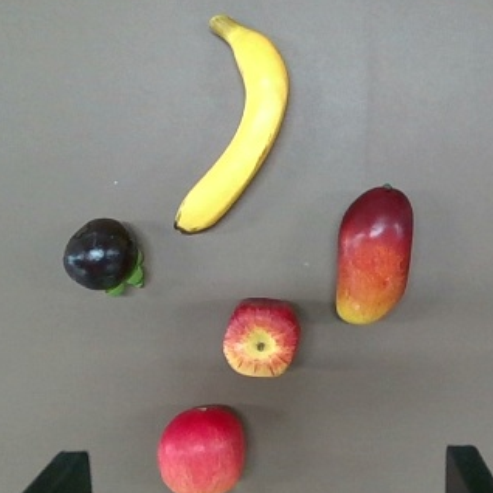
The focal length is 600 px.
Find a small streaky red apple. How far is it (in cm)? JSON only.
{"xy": [262, 335], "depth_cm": 49.7}
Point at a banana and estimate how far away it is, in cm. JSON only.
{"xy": [262, 68], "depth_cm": 50.5}
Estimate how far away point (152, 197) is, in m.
0.547
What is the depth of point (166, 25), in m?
0.528
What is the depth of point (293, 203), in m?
0.545
